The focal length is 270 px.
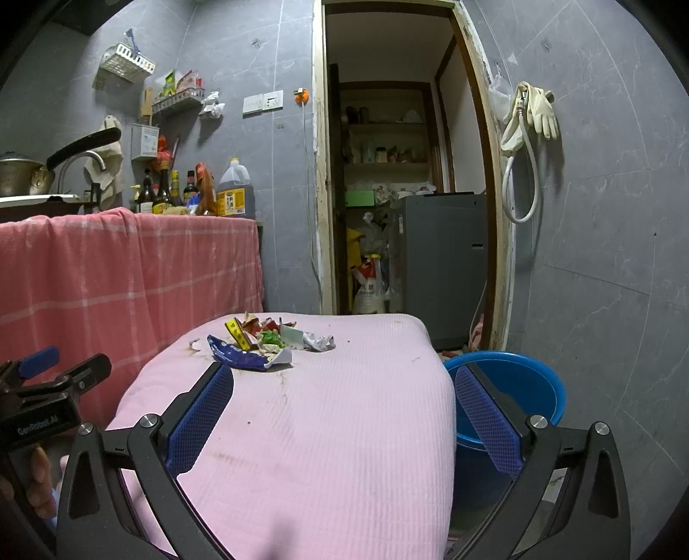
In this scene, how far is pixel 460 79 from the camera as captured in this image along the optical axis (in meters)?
1.26

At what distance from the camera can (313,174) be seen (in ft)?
2.96

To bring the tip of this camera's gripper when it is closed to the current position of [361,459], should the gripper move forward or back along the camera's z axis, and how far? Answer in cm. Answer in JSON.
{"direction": "forward", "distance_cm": 5.7}

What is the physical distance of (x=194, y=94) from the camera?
766mm

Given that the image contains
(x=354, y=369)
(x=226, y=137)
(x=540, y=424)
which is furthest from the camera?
(x=226, y=137)

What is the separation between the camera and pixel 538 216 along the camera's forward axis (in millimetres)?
787

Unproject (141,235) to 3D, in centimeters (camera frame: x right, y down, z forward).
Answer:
(-34.4, -8.8, 35.3)

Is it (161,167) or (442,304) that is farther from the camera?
(442,304)

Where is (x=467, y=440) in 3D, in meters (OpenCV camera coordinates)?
(0.172, 0.209, 0.289)

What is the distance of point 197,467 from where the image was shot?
0.17 m

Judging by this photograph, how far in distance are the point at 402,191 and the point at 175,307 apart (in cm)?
200.4

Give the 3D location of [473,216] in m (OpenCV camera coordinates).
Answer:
(0.693, -0.374, 1.240)

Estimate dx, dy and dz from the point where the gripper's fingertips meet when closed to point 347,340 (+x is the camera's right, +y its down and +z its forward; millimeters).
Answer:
(9, 51, 300)

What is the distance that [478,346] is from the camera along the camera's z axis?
4.026ft

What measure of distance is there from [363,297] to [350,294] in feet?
0.32

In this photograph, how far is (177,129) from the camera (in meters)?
0.89

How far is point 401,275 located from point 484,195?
0.65 m

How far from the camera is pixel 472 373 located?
0.09 meters

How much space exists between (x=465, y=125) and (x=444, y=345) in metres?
1.45

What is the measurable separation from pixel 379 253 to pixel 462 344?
2.980 feet

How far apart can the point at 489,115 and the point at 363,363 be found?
1.10 meters

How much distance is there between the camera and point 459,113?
1.44 metres

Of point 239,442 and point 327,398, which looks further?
point 327,398

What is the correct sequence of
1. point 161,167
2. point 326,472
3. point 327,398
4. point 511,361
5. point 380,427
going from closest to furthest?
point 326,472
point 380,427
point 327,398
point 511,361
point 161,167

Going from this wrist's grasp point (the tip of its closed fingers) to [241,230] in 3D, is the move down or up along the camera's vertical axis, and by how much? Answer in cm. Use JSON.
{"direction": "up", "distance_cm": 21.0}

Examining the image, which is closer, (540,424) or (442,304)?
(540,424)

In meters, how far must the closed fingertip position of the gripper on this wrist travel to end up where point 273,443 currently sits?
0.14
